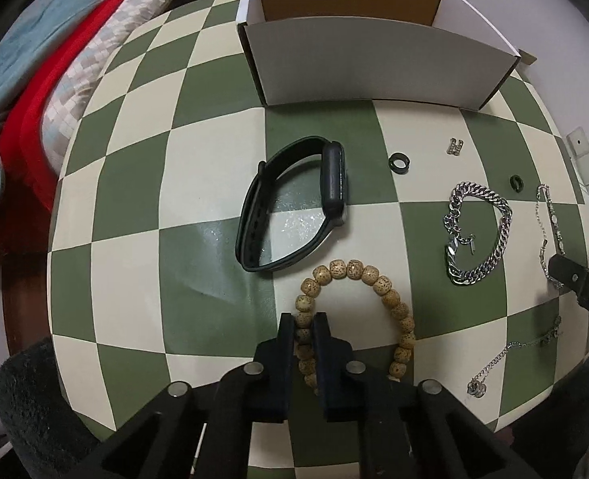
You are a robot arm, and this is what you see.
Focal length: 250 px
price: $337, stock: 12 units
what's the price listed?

$337

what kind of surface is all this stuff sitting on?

a green and white checkered tabletop

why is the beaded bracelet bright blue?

it isn't blue, the beads are a tan brown color.

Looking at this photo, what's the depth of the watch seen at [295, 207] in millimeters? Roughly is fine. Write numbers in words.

one hundred thirty-nine millimetres

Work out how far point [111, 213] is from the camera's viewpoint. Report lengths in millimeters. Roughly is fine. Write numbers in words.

one hundred fifty-two millimetres

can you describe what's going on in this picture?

a few pieces of jewelry are spread out on a checkered surface, including a beaded bracelet, a silver chain bracelet, some thin chains and small rings, along with a black wristband. an open box sits at the far side, and dark gripper fingers reach in from the bottom.

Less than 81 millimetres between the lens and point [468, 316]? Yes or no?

no

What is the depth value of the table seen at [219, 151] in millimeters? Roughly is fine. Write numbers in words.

one hundred fifty-one millimetres

